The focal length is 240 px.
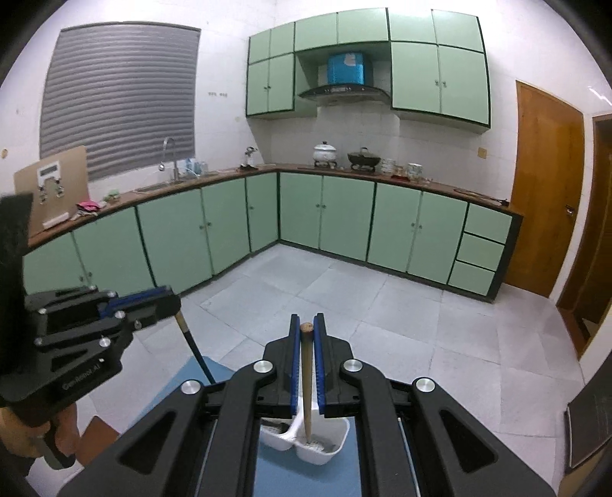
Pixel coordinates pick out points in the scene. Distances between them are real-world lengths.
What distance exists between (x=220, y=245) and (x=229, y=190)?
430 millimetres

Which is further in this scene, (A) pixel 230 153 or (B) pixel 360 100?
(A) pixel 230 153

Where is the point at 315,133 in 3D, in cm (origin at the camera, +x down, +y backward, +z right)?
(-139.8, -231.7, 10.2)

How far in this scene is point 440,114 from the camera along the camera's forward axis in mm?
1275

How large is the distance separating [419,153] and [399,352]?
68.99 inches

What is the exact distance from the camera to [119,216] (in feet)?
3.313

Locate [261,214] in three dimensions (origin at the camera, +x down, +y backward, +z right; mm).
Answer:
(-423, -2107, -410)

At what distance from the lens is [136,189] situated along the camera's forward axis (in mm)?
1422

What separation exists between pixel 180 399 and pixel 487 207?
1857mm

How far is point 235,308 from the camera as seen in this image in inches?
59.20

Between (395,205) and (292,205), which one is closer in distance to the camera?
(395,205)

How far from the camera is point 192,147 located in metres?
1.805

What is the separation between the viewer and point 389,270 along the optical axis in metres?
1.931

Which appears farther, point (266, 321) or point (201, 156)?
point (201, 156)

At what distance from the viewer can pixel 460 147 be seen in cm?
161.1

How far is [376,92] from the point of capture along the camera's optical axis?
1.446m

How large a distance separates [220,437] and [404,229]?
1.874 metres

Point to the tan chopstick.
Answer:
(306, 382)
